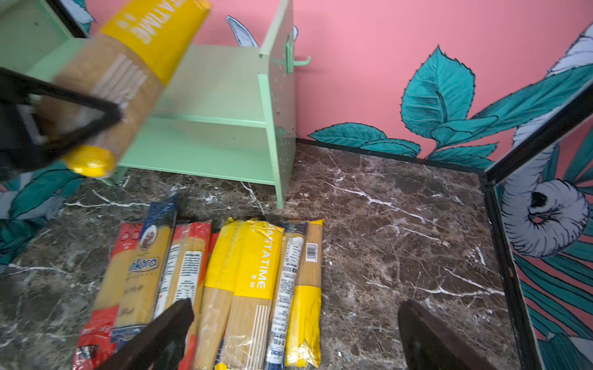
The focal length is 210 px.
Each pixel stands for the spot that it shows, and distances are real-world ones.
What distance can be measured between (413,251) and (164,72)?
1.817ft

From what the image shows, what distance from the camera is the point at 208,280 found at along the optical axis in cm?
43.0

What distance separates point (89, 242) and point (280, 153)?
0.537m

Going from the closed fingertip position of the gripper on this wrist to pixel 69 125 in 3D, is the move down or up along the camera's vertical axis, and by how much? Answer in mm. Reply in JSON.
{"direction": "up", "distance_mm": 105}

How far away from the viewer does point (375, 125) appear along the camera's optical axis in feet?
1.951

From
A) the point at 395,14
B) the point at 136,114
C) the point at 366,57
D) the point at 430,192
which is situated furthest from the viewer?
the point at 430,192

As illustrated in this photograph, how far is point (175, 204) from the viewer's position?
0.503 metres

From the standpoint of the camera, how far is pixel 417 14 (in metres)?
0.386

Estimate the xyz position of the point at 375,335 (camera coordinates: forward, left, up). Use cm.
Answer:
(40.5, -15.7, -26.2)

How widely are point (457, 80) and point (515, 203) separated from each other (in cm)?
34.5

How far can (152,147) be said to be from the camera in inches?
19.64

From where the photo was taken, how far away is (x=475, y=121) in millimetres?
512

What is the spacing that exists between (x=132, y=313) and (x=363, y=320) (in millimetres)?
434

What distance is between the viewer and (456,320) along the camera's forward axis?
41.2cm

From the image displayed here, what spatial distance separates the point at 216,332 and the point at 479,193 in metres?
0.693

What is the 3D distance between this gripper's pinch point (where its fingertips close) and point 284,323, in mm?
334

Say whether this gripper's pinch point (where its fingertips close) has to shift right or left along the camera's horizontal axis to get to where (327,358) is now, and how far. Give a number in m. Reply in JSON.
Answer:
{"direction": "right", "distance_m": 0.064}

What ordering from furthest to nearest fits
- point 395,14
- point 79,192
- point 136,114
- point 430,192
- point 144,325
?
point 79,192
point 430,192
point 395,14
point 144,325
point 136,114

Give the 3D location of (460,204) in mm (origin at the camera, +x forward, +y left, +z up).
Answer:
(535, -427, -31)

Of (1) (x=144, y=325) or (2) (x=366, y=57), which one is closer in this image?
(1) (x=144, y=325)

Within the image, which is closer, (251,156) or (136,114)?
(136,114)

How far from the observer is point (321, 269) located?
0.470 metres

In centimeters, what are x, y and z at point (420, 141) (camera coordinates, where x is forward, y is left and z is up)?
(59.5, -36.1, 13.2)

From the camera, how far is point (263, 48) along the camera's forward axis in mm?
245

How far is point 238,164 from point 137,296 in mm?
302

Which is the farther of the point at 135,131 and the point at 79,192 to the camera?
the point at 79,192

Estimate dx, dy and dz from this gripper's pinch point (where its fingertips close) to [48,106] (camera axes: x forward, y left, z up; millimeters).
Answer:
(77, 201, 116)
